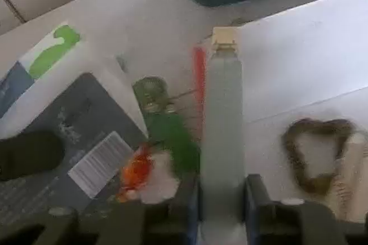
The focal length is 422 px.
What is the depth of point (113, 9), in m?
0.619
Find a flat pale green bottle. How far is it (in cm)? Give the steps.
Position in the image: (225, 118)
Endpoints: (202, 137), (244, 137)
Apparent span = 244 - 202 = 42 px
Physical span ≈ 1.3 cm
Depth = focal length * physical span / apparent span = 422 * 1.3 / 42 = 13.1 cm
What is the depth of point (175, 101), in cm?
45.0
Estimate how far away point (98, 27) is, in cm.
60.4
